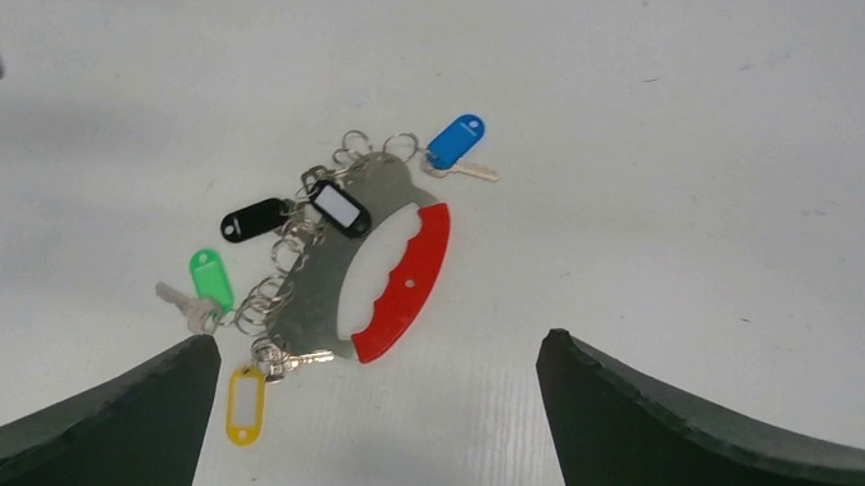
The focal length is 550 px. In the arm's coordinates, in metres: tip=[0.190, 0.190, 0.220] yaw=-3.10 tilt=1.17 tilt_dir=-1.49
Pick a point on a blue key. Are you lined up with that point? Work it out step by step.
Blue key: pixel (458, 141)
Where the gripper would land if lowered vertically: (406, 398)
Offset right in the picture ~ 0.038 m
Offset up in the picture ~ 0.172 m
Picture right, in the arm's axes = (cos(yaw), sin(yaw)) = (cos(-3.10), sin(-3.10)) = (-0.999, -0.042)
Picture up, in the arm's axes = (-sin(yaw), cos(yaw)) = (0.042, -0.999)
Move = offset right * picture right + offset up * picture up = 0.038 * (-0.999, -0.042) + 0.172 * (0.042, -0.999) = (-0.031, -0.173) m
New position = tip + move = (0.190, 0.190) + (-0.031, -0.173) = (0.159, 0.017) m
Distance to move = sqrt((-0.031)**2 + (-0.173)**2) = 0.176 m
Lined up (within 0.02 m)? 0.176 >= 0.02, so no
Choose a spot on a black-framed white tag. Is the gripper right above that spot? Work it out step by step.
Black-framed white tag: pixel (340, 208)
Where the gripper would land if lowered vertically: (406, 398)
Offset right in the picture ~ -0.042 m
Offset up in the picture ~ 0.125 m
Picture right, in the arm's axes = (cos(yaw), sin(yaw)) = (cos(-3.10), sin(-3.10)) = (-0.999, -0.042)
Picture up, in the arm's axes = (-sin(yaw), cos(yaw)) = (0.042, -0.999)
Move = offset right * picture right + offset up * picture up = -0.042 * (-0.999, -0.042) + 0.125 * (0.042, -0.999) = (0.047, -0.123) m
New position = tip + move = (0.190, 0.190) + (0.047, -0.123) = (0.237, 0.067) m
Distance to move = sqrt(0.047**2 + (-0.123)**2) = 0.132 m
Lined up (within 0.02 m)? 0.132 >= 0.02, so no
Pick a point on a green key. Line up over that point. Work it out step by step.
Green key: pixel (209, 277)
Where the gripper would land if lowered vertically: (406, 398)
Offset right in the picture ~ -0.130 m
Offset up in the picture ~ 0.079 m
Picture right, in the arm's axes = (cos(yaw), sin(yaw)) = (cos(-3.10), sin(-3.10)) = (-0.999, -0.042)
Picture up, in the arm's axes = (-sin(yaw), cos(yaw)) = (0.042, -0.999)
Move = offset right * picture right + offset up * picture up = -0.130 * (-0.999, -0.042) + 0.079 * (0.042, -0.999) = (0.133, -0.073) m
New position = tip + move = (0.190, 0.190) + (0.133, -0.073) = (0.323, 0.117) m
Distance to move = sqrt(0.133**2 + (-0.073)**2) = 0.152 m
Lined up already (within 0.02 m)? 0.152 >= 0.02, so no
